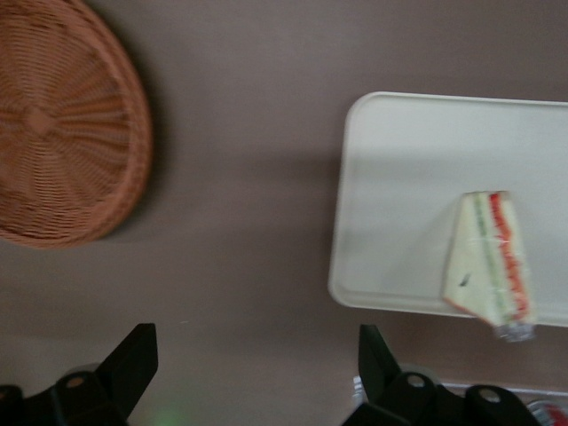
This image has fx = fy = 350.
Can you tell how far the tray seen at (399, 151) is from the camera? Answer in a sentence. Answer: The tray seen at (399, 151) sits about 38.5 centimeters away.
Between the spot at pixel (163, 305) and the spot at pixel (462, 82), which is nearer the lens? Tell me briefly. Answer: The spot at pixel (462, 82), I think.
Tell me the distance from the viewpoint to the spot at pixel (36, 59). Tell me briefly. Answer: Maybe 37.7 centimeters.
Find the depth of the spot at pixel (435, 121). Answer in a sentence. Answer: It's about 37.1 centimeters away.
what is distance of the spot at pixel (461, 53) to the camera
Tell me briefly. Answer: Roughly 34.7 centimeters.
I need to know if the spot at pixel (114, 110) is closer than 20 centimeters to the camera. Yes or no? Answer: No.
What's the depth to the spot at pixel (80, 50)? Tell me briefly. Answer: Approximately 36.7 centimeters.
